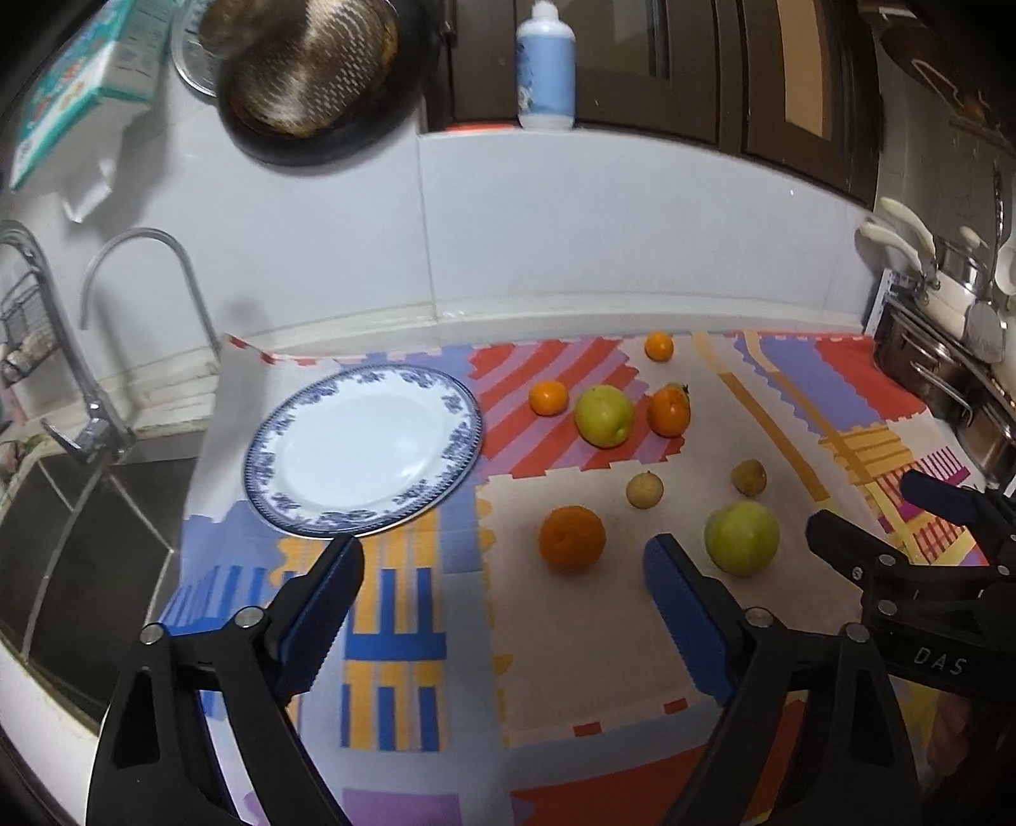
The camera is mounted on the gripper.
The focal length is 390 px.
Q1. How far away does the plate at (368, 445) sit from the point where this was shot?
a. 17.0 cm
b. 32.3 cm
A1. b

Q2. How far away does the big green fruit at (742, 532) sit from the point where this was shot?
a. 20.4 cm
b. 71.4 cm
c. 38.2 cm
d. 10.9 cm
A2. a

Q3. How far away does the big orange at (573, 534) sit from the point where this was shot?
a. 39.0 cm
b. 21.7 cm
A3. b

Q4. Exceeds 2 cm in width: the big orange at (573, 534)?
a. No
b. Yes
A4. b

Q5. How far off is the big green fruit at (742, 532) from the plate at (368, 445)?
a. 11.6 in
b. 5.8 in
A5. a

